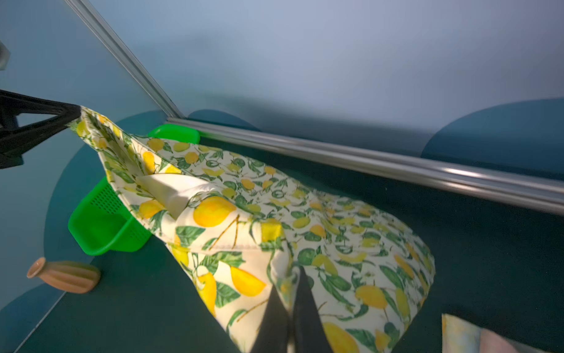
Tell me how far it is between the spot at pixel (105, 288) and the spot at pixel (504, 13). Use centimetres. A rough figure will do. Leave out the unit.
86
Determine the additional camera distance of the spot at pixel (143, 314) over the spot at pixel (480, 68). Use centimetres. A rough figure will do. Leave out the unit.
24
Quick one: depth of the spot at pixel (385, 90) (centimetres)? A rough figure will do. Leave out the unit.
30
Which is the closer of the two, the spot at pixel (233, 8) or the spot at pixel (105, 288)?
spot at pixel (233, 8)
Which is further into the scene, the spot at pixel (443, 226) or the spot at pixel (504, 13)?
spot at pixel (443, 226)
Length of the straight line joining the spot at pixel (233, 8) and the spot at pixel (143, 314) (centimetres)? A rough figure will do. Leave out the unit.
60
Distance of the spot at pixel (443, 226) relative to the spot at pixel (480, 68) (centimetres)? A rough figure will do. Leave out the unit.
25
